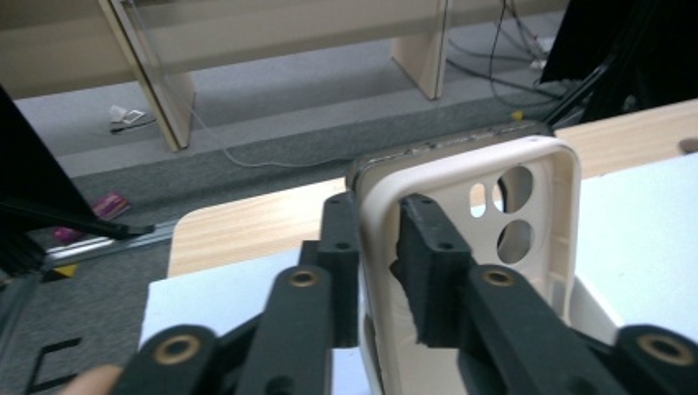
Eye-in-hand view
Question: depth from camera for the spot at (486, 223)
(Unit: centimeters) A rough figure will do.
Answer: 12 centimeters

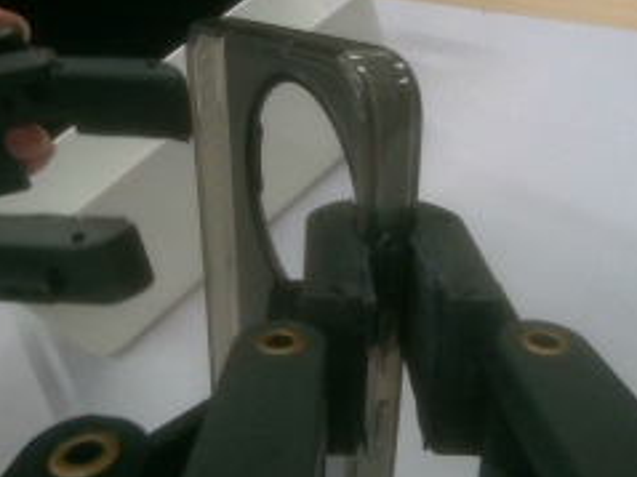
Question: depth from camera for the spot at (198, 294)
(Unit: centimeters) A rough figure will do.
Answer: 36 centimeters

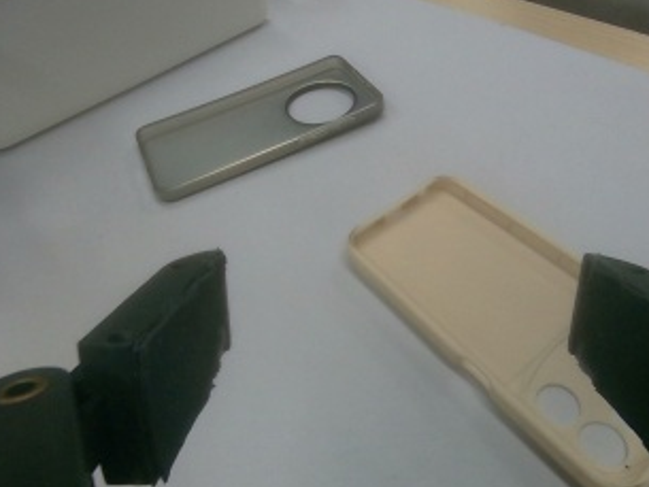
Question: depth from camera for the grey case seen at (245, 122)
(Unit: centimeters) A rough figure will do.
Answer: 34 centimeters

